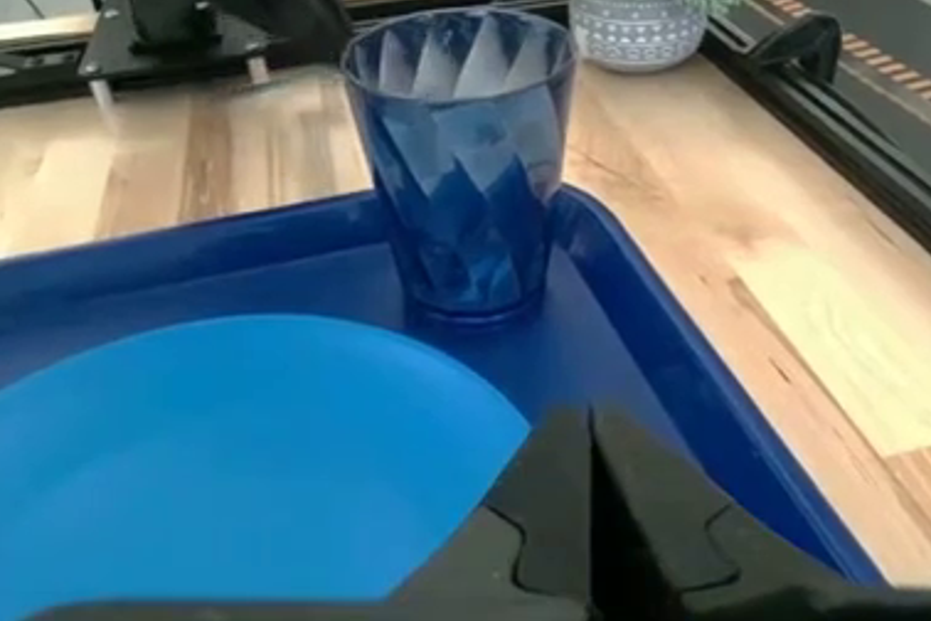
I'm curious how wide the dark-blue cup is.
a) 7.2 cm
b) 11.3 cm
a)
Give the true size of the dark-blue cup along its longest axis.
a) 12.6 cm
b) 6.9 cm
a)
